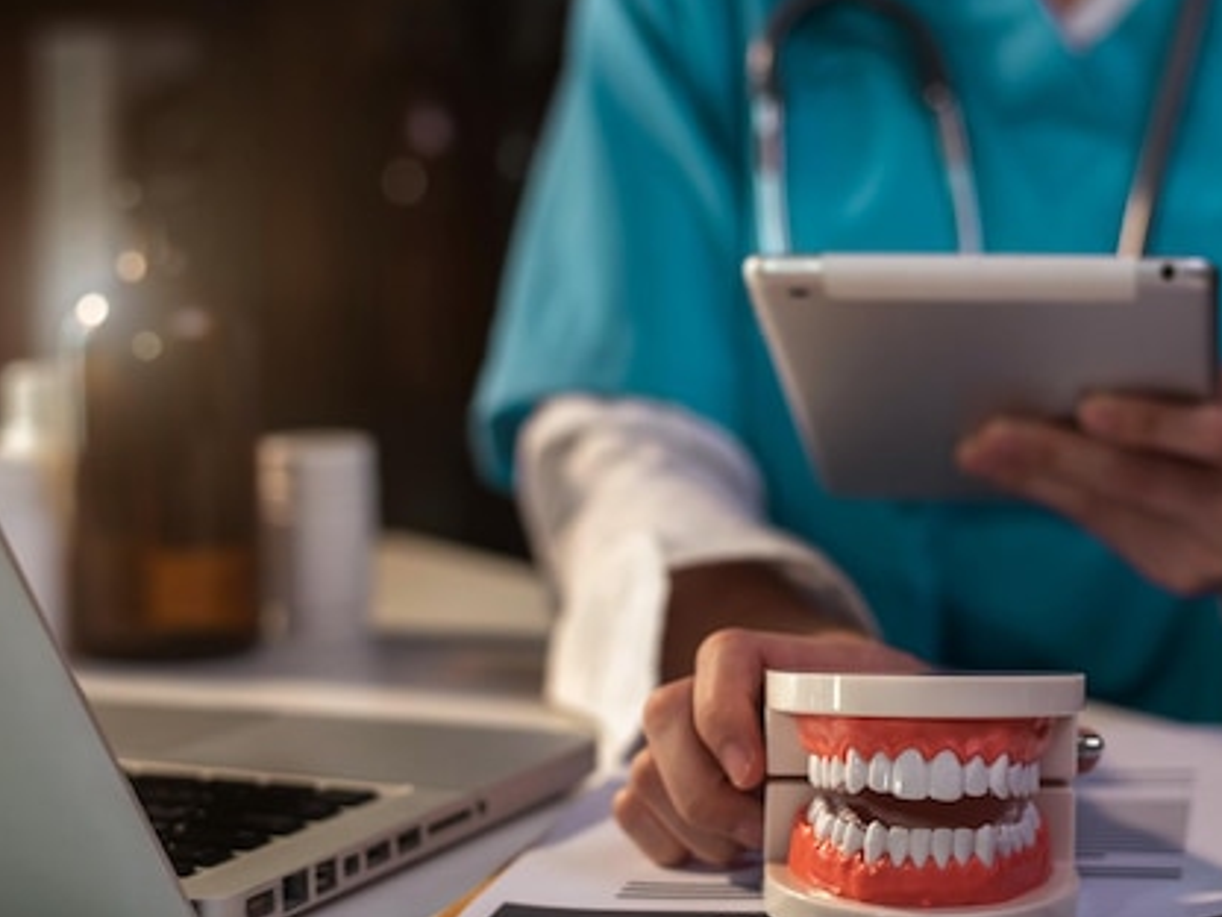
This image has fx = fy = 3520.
So how far away from us is the teal scrub sleeve at (630, 180) in this picture, in meters?
Answer: It's roughly 1.4 m from the lens.
So how far away from us is the amber jar in this picture, in meters?
Answer: It's roughly 1.4 m from the lens.
So how far away from us is point (903, 298) in this picture, in meters?
Answer: It's roughly 1.1 m from the lens.
So how far away from us is point (800, 66) in this picture, in meters?
Answer: It's roughly 1.4 m from the lens.
